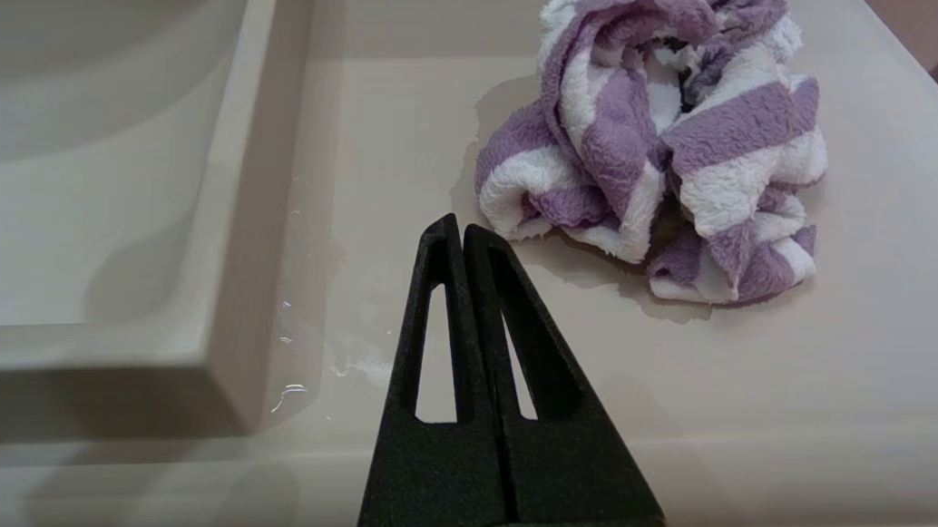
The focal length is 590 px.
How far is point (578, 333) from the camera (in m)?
0.237
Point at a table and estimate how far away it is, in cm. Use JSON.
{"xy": [839, 370], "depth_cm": 22.4}
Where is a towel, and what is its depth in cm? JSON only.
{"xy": [653, 144], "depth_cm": 23.3}
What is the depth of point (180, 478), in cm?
21.0
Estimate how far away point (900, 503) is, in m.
0.200
